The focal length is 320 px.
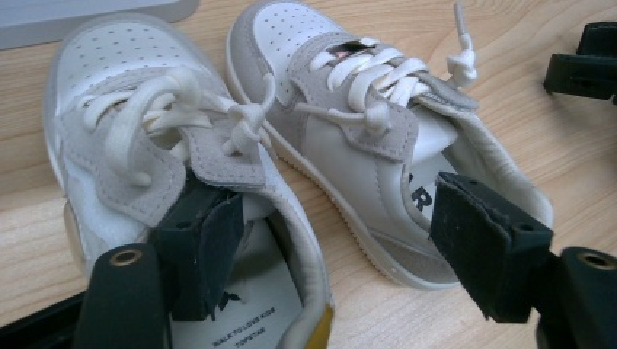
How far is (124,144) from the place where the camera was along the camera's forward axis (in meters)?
0.07

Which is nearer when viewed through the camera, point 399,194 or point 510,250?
point 510,250

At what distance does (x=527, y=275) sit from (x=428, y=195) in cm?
7.9

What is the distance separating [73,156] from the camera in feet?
0.32

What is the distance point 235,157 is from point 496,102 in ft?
0.68

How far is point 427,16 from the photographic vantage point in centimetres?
23.1

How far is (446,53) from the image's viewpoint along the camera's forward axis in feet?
0.73

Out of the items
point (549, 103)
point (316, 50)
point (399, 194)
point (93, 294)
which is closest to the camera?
point (93, 294)

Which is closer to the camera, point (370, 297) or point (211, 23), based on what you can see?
point (370, 297)

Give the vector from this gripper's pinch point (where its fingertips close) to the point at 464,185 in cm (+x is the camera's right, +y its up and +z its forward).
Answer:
(3.2, 0.4, -2.8)

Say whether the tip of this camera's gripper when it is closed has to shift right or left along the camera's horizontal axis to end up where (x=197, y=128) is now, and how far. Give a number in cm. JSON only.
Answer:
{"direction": "left", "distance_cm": 4.3}

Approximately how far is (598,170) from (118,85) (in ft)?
0.98

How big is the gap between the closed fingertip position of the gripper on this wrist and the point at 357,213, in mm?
26

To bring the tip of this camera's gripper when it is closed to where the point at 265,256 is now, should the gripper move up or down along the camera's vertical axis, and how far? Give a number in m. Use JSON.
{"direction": "down", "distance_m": 0.026}

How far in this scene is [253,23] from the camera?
0.15 meters

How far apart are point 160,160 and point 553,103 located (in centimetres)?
27.5

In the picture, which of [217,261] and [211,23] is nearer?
[217,261]

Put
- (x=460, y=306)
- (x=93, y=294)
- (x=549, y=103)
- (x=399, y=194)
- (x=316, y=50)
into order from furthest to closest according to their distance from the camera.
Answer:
(x=549, y=103) > (x=460, y=306) > (x=316, y=50) > (x=399, y=194) > (x=93, y=294)

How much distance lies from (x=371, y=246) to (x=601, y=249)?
0.17 m

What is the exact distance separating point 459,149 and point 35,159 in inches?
7.35

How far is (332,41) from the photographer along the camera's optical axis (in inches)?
5.50

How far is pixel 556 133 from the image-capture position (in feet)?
0.74

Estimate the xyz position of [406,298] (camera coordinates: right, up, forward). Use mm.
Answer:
(50, -63, 157)

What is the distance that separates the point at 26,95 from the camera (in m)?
0.14

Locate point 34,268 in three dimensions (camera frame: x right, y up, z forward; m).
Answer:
(-0.108, -0.038, 0.124)

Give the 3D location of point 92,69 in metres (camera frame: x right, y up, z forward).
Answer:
(-0.080, 0.039, 0.117)

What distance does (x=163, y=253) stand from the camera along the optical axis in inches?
2.59
